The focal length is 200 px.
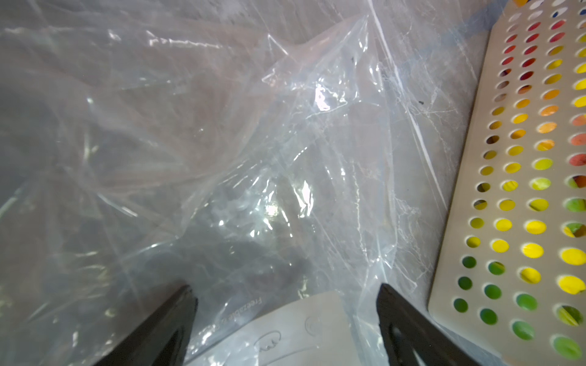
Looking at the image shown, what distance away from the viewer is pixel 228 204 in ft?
0.355

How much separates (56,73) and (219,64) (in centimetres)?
6.7

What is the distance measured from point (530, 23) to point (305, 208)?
0.280 metres

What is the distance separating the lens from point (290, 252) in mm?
120

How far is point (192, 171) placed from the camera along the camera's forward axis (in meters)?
0.103

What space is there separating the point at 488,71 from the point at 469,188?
12.8 cm

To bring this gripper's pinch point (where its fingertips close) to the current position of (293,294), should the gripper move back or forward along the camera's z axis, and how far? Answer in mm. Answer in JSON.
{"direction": "forward", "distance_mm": 24}

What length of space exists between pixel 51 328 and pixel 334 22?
0.214 meters

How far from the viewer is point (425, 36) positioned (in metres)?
0.189

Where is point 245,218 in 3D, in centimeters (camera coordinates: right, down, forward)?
(-2.2, 2.0, 11.1)

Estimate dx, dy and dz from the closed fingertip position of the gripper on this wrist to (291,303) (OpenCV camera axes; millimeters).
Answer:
(2, 16, 23)

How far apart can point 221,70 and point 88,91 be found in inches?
2.32

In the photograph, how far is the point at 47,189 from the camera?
3.20 inches

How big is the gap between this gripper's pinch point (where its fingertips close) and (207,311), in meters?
0.040

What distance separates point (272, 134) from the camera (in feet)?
0.397

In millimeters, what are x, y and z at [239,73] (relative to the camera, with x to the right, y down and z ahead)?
(-27, -56, 116)

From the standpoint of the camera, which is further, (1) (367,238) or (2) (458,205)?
(2) (458,205)

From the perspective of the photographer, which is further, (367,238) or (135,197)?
(367,238)

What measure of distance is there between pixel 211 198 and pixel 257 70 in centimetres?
7.4

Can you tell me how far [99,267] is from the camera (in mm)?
86

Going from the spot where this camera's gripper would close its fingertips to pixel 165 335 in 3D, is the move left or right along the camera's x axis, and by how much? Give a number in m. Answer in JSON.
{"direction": "left", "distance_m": 0.043}

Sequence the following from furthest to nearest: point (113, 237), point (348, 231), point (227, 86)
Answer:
point (348, 231) → point (227, 86) → point (113, 237)

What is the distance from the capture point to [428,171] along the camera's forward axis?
0.176m

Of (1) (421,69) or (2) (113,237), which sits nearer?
(2) (113,237)

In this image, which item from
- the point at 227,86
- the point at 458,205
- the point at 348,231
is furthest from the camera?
the point at 458,205

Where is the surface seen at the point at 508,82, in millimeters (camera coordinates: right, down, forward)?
(205, -84, 189)

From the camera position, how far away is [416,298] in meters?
0.159
